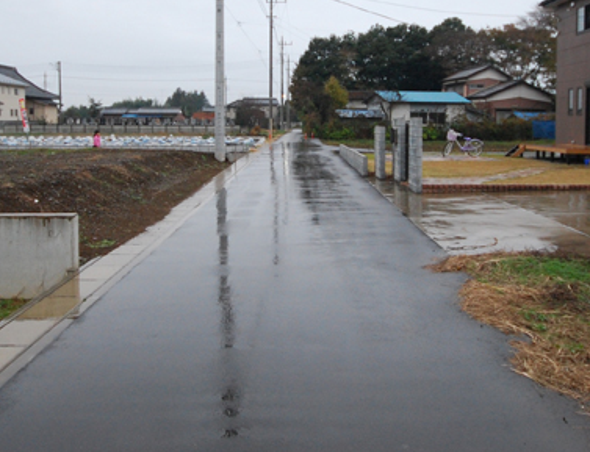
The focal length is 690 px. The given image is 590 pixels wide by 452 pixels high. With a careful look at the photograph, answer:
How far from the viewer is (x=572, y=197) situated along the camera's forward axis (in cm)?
1475

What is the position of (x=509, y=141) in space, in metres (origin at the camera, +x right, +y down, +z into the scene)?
(12.44, -5.14, 42.52)

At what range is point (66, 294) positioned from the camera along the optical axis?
6.80 metres

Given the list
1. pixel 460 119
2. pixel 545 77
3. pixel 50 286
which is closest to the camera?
pixel 50 286

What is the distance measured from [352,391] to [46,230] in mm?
3775

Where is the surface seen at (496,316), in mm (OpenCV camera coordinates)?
(1709, 748, 6438)

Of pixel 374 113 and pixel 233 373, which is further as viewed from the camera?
pixel 374 113

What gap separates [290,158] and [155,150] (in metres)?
5.69

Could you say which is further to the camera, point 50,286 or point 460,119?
point 460,119

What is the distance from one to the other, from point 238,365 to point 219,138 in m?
20.4

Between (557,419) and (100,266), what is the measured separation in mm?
5442

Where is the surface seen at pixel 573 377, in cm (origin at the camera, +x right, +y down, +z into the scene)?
(180, 97, 503)

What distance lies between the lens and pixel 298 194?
16.0 meters

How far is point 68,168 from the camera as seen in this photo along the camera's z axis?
1609cm

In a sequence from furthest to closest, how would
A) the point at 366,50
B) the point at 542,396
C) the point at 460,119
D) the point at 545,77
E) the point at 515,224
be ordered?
the point at 366,50 → the point at 545,77 → the point at 460,119 → the point at 515,224 → the point at 542,396

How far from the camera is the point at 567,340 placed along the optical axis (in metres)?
5.79

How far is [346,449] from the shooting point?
12.9 ft

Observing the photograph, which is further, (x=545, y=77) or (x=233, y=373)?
(x=545, y=77)

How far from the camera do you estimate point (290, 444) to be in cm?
397

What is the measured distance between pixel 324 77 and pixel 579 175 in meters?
56.6

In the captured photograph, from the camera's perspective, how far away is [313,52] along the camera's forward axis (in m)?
75.9

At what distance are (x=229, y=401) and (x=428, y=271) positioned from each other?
4.25 meters

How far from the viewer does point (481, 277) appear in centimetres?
786
